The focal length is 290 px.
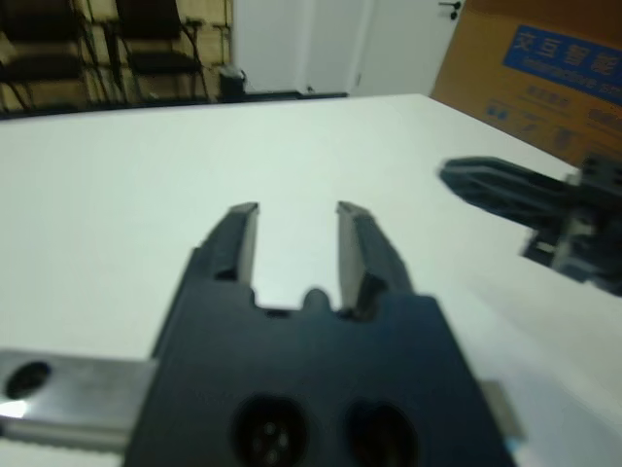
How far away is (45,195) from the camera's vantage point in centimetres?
32.1

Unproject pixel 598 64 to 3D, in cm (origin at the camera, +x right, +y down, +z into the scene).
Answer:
(123.0, -68.8, 109.0)

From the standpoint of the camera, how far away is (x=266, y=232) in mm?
320

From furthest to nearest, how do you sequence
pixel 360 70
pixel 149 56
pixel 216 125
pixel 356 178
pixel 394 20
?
1. pixel 360 70
2. pixel 394 20
3. pixel 149 56
4. pixel 216 125
5. pixel 356 178

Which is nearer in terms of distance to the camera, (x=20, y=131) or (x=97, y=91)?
(x=20, y=131)

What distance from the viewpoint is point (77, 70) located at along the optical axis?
184.5 cm

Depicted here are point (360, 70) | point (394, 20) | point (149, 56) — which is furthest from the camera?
point (360, 70)

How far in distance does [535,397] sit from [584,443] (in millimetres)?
42

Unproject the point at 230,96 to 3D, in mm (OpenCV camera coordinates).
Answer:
(-553, -1212, 2516)

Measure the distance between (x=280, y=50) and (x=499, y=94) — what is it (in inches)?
75.12

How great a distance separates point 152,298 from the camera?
24.0 centimetres

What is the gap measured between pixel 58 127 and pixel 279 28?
265.2cm

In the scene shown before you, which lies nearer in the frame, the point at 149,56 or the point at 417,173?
the point at 417,173

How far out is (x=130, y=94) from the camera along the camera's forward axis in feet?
7.40

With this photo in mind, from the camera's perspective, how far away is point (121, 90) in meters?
2.20

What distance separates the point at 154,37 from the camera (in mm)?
2108

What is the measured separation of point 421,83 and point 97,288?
2.73 meters

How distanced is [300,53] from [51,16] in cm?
189.4

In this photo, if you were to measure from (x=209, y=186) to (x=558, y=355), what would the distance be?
402mm

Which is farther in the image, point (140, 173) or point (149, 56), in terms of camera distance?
point (149, 56)

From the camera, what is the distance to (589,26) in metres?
1.08

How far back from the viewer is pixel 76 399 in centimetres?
4.7

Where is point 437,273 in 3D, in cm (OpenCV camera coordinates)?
(15.3, 4.1, 30.4)
